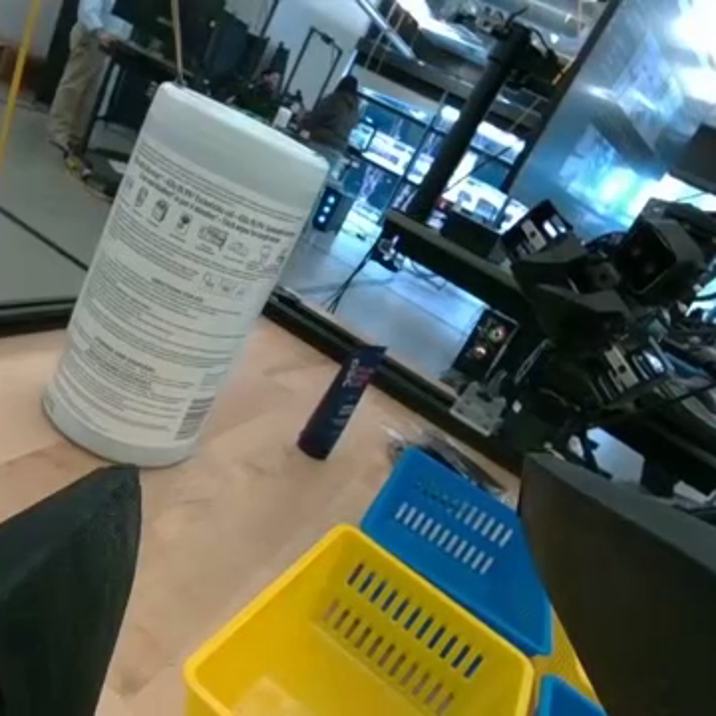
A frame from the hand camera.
Question: Does the white canister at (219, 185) come after or before the image centre in a left-to-right scan?
1. before
2. after
Answer: 1

Question: To move the white canister farther from the middle of the picture, which way would it have to go, left or right?
1. left
2. right
Answer: 1

